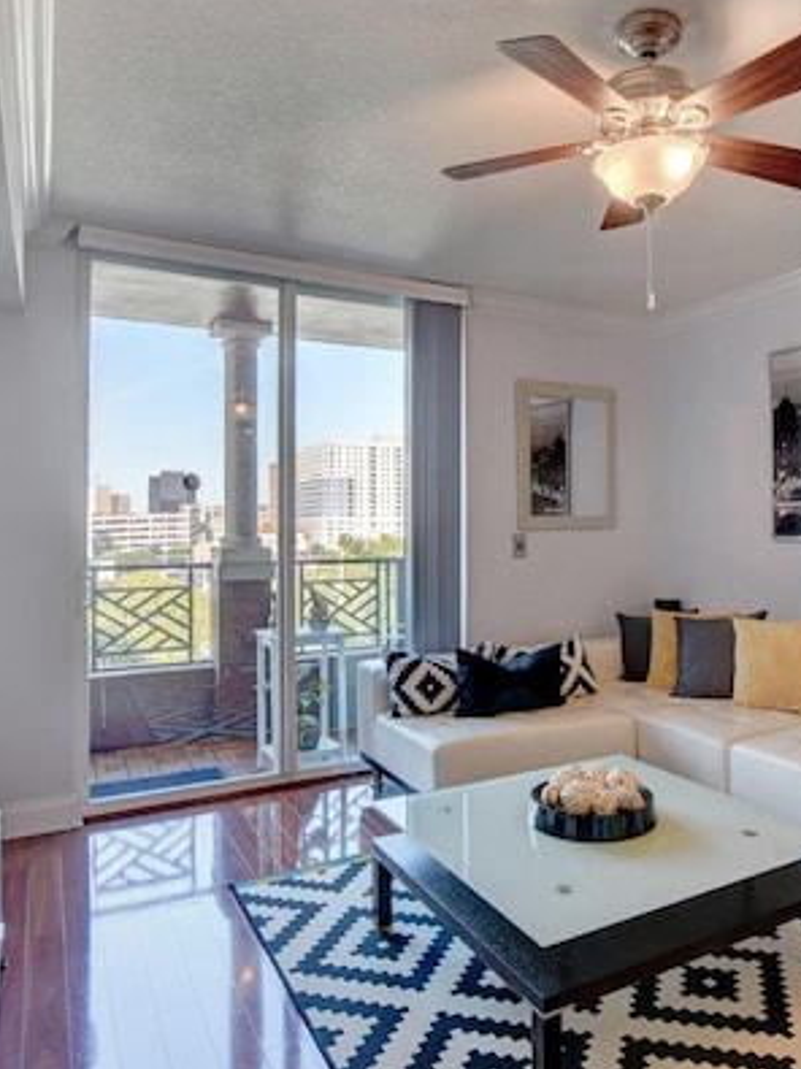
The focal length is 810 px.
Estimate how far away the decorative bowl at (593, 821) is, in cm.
230.7
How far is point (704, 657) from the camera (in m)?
3.95
